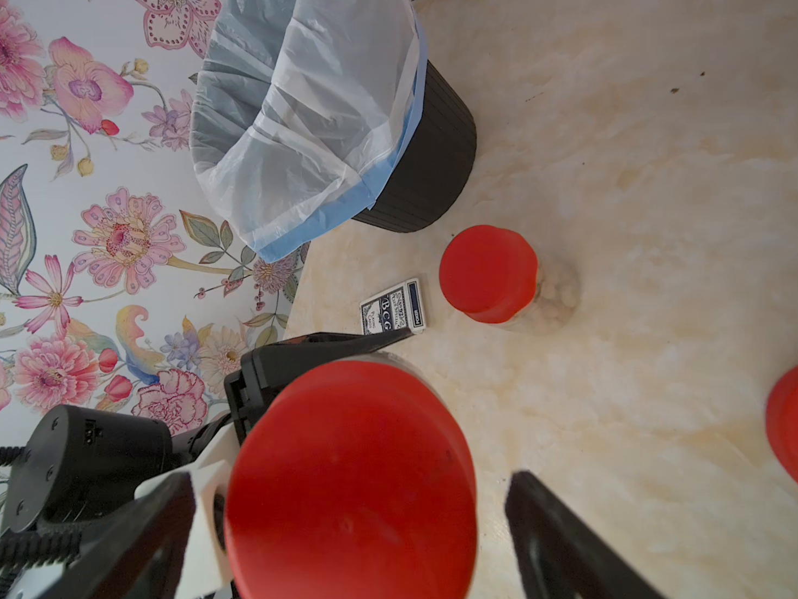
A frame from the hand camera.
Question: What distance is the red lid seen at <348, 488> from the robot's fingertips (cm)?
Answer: 0.8 cm

